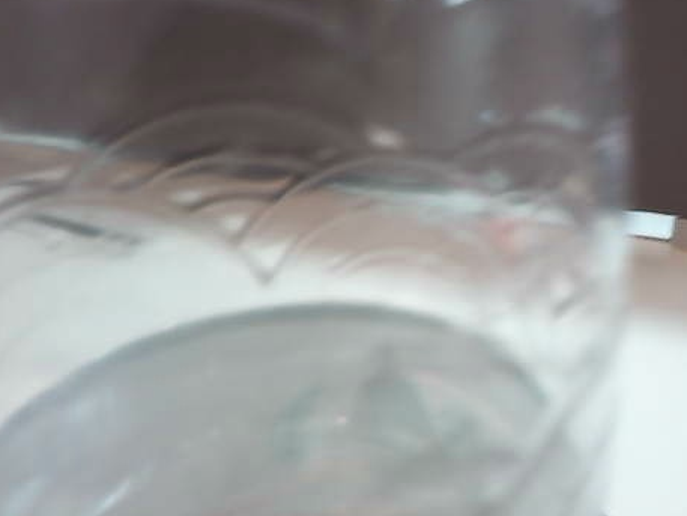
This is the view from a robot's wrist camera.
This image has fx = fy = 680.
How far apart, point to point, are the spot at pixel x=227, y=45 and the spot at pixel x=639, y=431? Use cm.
43.2 centimetres
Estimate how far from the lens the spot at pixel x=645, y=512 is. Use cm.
22.6 centimetres
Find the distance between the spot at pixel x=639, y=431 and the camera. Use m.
0.262 metres
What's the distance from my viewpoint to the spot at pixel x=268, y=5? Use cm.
55.5 centimetres
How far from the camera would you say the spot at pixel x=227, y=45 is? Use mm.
557 millimetres
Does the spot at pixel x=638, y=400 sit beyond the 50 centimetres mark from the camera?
no
